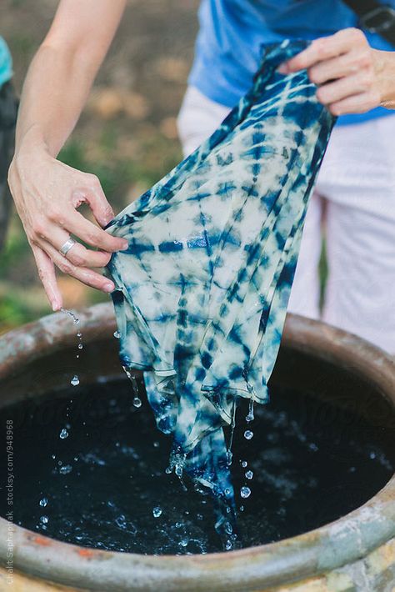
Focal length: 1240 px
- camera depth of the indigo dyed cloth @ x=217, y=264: 1.32 m
